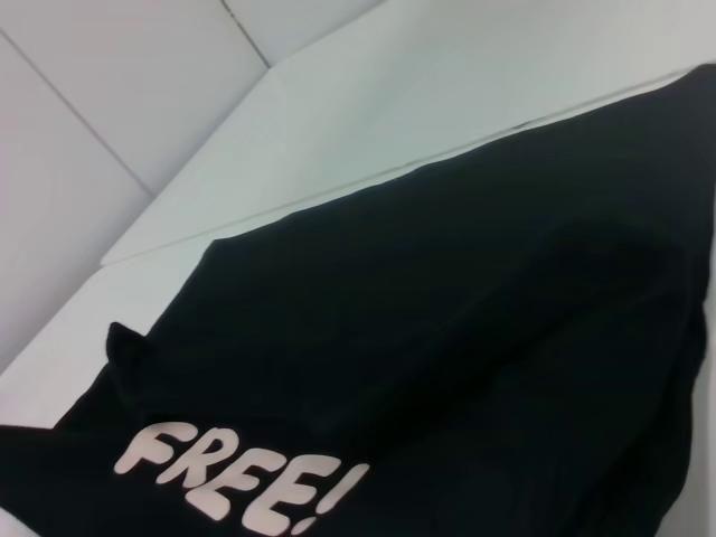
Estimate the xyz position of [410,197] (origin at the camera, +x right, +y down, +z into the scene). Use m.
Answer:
(0.037, -0.060, 0.556)

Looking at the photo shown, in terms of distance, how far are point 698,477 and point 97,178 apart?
1000 millimetres

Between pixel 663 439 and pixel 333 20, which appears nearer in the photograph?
pixel 663 439

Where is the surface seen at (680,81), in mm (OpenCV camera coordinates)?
(214, -129, 465)

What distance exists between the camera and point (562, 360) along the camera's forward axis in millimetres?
330

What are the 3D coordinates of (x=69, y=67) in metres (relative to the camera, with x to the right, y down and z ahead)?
(-0.454, -0.312, 1.053)

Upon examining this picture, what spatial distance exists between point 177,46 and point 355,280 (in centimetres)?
86.6

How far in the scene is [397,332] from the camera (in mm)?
424

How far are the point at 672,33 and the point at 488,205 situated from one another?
8.08 inches

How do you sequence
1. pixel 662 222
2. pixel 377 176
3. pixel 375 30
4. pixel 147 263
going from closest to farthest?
pixel 662 222 → pixel 377 176 → pixel 147 263 → pixel 375 30

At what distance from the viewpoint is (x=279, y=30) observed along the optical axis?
1.282m

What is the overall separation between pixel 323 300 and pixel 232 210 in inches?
14.44

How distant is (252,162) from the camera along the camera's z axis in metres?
0.938

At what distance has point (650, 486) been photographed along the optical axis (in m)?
0.267

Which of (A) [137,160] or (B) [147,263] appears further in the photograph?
(A) [137,160]

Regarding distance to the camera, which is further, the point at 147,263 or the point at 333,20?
the point at 333,20

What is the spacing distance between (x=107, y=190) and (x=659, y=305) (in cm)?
94.7

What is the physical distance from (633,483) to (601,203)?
7.28 inches

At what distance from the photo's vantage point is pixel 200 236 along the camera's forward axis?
830 millimetres

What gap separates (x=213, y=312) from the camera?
60.1 centimetres

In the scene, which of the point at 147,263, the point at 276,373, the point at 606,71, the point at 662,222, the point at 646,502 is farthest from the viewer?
the point at 147,263

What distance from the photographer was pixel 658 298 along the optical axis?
330 millimetres

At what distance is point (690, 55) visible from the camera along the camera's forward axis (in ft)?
1.594
